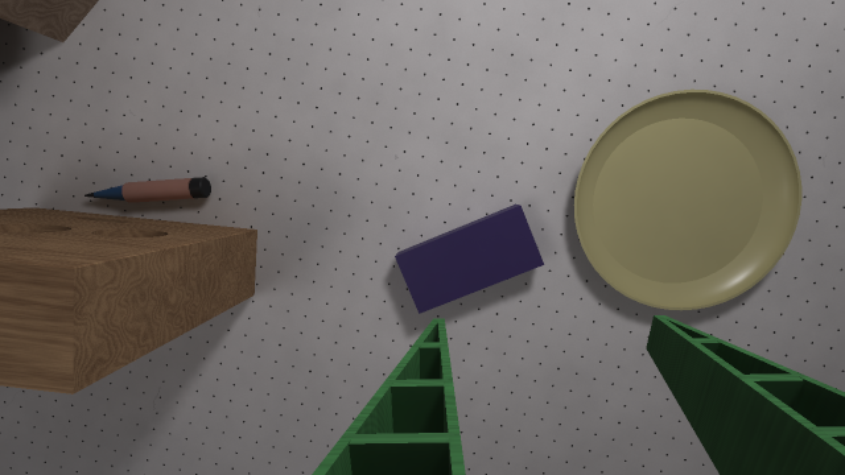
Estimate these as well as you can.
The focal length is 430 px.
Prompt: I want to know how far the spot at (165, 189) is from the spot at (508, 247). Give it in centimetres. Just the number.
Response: 24.1

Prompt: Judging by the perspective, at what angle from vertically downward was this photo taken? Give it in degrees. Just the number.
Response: 7

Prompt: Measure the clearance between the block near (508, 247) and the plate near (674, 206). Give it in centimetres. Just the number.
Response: 2.8

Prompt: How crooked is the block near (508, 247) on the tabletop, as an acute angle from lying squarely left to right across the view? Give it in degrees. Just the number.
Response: 23

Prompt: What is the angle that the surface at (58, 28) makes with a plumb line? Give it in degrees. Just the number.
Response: 0

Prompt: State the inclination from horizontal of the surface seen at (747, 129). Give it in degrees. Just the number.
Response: 30

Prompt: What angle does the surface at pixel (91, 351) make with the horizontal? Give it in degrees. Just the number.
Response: 90

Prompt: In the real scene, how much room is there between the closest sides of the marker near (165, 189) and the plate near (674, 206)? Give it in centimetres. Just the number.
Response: 25.5

